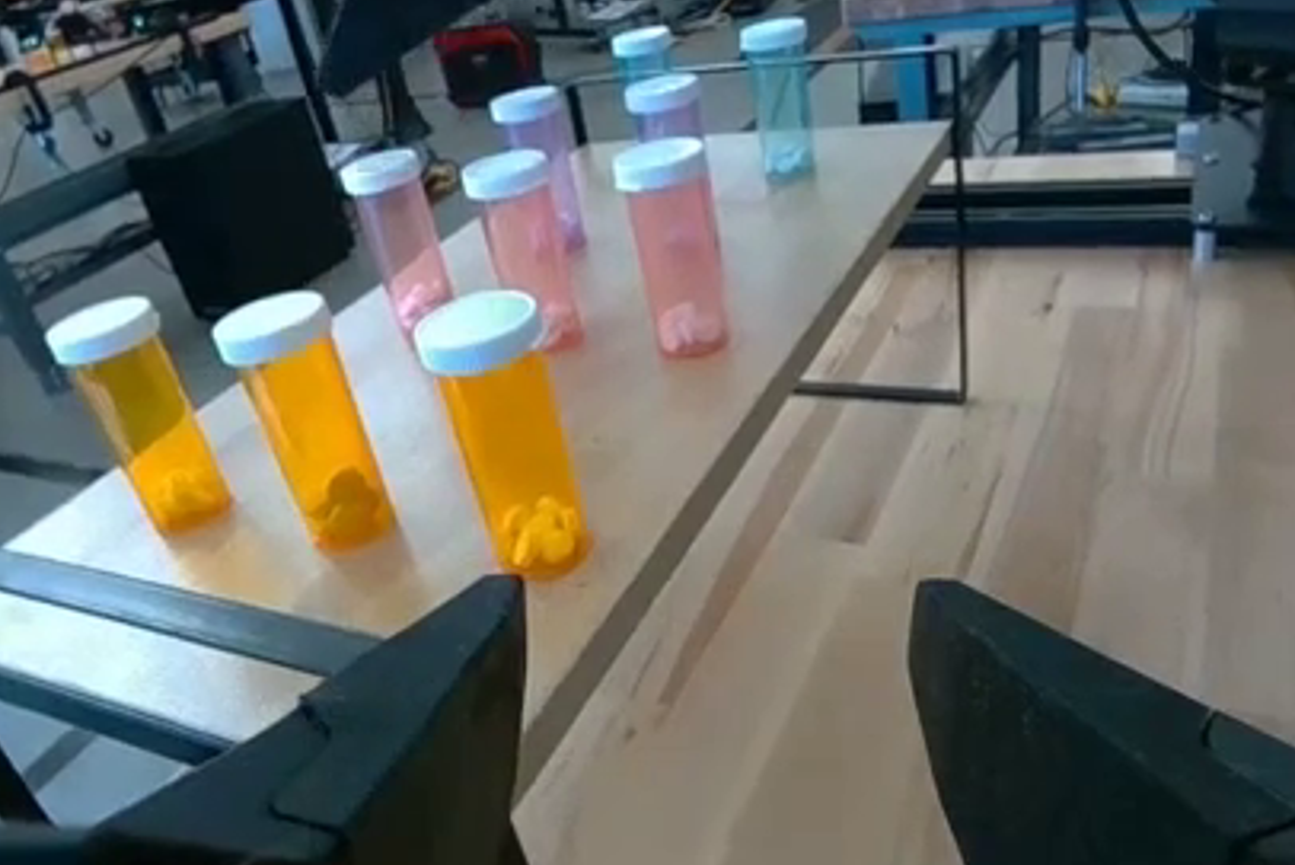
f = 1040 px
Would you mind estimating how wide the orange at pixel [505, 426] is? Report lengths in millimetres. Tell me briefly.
In reality, the orange at pixel [505, 426] is 22 millimetres wide.
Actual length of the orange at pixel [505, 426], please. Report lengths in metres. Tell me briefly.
The real-world length of the orange at pixel [505, 426] comes to approximately 0.07 metres.
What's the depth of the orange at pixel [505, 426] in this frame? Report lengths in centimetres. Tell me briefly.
From the viewpoint of this photo, the orange at pixel [505, 426] is 22 centimetres away.
